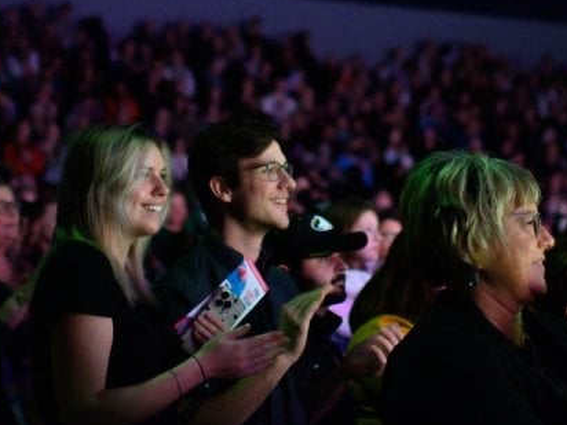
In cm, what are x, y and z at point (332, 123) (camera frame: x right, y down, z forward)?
(45, -82, 1312)

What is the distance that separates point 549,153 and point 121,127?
11.5m

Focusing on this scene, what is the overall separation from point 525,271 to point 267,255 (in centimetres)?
77

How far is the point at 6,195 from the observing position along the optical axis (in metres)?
4.43

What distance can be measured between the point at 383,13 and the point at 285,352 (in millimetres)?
14109

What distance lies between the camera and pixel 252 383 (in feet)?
8.50

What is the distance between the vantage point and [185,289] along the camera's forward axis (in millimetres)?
2830

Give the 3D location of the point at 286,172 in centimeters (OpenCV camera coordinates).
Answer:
(1, -8, 295)

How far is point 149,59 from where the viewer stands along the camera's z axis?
525 inches

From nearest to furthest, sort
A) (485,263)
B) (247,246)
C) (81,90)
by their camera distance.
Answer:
(485,263)
(247,246)
(81,90)

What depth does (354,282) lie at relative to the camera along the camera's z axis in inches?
173

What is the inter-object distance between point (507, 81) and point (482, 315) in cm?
1371

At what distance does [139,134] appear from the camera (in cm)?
269

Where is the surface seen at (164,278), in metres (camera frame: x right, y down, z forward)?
(-0.24, 0.13, 2.88)

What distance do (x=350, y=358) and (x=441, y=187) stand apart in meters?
0.67

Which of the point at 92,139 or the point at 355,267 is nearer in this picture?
the point at 92,139

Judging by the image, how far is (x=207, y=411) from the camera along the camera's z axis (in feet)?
8.57

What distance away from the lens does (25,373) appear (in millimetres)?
3509

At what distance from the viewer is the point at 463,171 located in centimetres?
240

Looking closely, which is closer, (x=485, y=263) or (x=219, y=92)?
(x=485, y=263)

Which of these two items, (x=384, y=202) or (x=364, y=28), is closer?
(x=384, y=202)

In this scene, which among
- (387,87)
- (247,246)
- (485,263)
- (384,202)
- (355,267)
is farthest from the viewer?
(387,87)

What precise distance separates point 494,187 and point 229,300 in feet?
1.83
